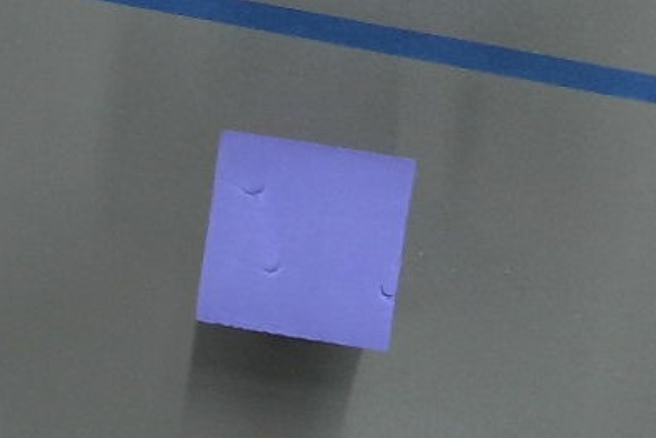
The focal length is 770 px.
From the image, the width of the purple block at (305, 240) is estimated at 6.0 cm.
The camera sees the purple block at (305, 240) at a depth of 23.8 cm.
